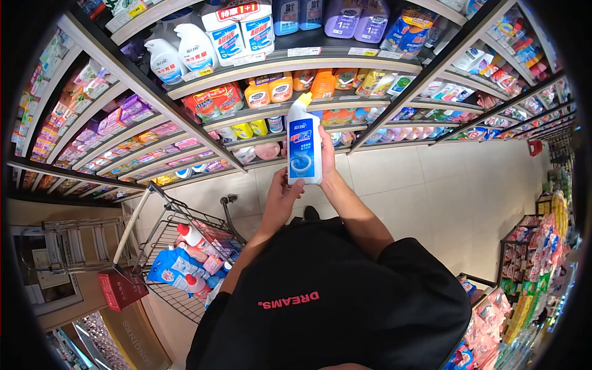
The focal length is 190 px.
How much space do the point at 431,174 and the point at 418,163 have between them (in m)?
0.180

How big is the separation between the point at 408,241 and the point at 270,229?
31.8cm

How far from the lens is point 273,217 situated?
411mm

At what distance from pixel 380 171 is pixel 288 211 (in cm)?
150.8

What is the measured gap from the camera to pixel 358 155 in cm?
163.1

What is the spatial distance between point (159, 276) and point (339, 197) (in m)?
0.916

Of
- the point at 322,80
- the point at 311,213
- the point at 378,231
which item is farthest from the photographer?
the point at 311,213

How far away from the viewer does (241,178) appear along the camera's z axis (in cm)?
158.0

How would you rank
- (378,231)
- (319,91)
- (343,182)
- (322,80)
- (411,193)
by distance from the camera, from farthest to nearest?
(411,193) > (319,91) > (322,80) > (343,182) > (378,231)

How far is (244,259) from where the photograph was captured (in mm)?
406

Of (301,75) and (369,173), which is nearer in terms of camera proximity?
(301,75)

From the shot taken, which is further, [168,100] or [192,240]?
[192,240]

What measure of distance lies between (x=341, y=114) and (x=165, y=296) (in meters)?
1.323

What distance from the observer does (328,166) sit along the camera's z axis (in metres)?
0.439

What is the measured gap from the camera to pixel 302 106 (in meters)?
0.438

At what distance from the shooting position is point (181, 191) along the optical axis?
151.6 centimetres

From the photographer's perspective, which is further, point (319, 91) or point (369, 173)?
point (369, 173)

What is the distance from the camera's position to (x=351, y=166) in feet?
5.364

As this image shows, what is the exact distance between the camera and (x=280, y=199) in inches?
16.22

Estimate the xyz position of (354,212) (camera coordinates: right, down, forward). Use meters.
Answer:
(0.132, 0.054, 0.430)

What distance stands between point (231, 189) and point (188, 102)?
1.056m

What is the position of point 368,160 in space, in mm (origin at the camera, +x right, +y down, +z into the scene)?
(654, -270, 1662)

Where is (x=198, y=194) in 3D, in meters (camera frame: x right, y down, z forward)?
(-0.871, 0.044, 1.499)
